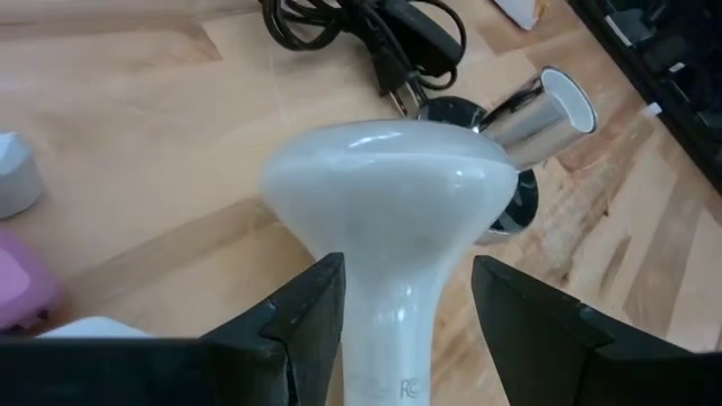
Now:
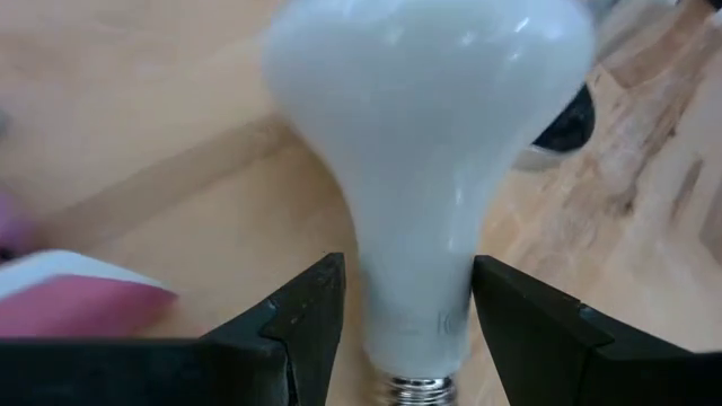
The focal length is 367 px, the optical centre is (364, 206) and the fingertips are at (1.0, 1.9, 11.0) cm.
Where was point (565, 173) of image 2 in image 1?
[512, 248]
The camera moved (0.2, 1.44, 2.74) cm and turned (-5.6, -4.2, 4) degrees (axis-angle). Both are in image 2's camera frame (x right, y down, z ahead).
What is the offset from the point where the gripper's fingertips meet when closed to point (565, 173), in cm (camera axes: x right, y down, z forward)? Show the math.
In image 1: (512, 248)
Lens distortion: small
With the camera's turn undone = (512, 248) rotated by (5.6, 4.2, -4) degrees = (545, 201)
Parallax in y = 201 − 173 = 28 px
Pixels from centre = 201 − 206 = -5 px
Depth = (focal length × move down − pixels from centre × move ahead) / parallax = (367 × 1.44 − (-5) × 2.74) / 28 = (528.48 − (-13.7)) / 28 = 542.18 / 28 = 19.4 cm
Right of the camera ≈ 10.8 cm
Down from the camera ≈ -1.8 cm
From the fingertips = (right, down, depth) − fingertips = (10.8, -1.8, 19.4) − (1.0, 1.9, 11.0) = (9.8, -3.7, 8.4) cm
Between the fingers? no
